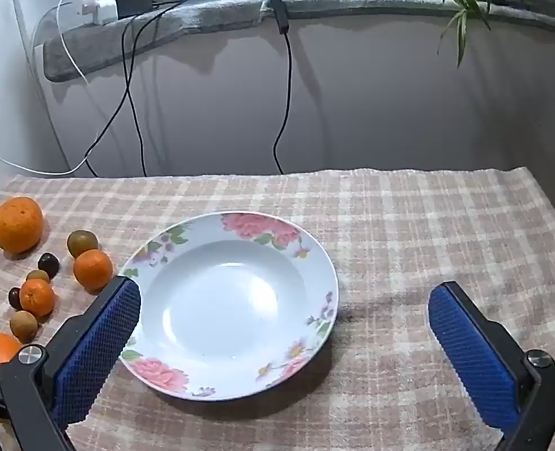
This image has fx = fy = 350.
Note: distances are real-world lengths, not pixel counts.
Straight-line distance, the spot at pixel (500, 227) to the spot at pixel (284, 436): 29 centimeters.
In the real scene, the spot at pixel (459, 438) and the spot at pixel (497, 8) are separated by 53 centimeters, point to point.
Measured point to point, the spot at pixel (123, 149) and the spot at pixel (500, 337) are 66 centimeters apart.
